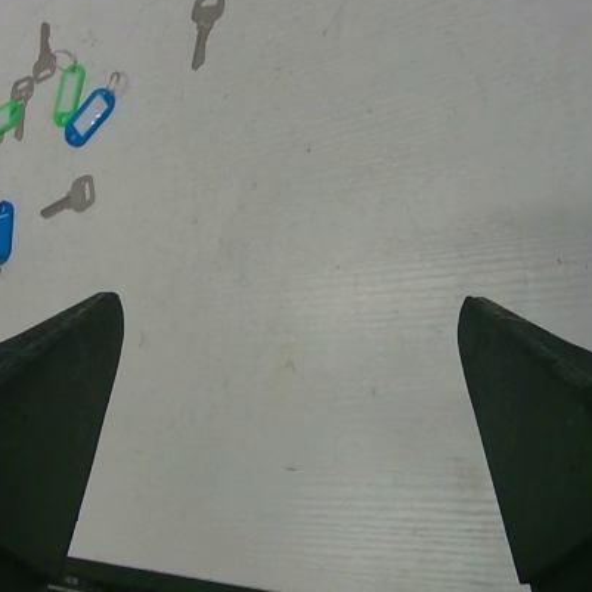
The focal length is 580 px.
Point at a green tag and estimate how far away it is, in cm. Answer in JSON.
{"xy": [73, 78], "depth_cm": 42.6}
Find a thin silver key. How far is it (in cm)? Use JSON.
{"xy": [78, 200], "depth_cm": 39.7}
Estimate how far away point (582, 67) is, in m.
0.255
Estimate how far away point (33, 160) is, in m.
0.431
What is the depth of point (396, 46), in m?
0.302
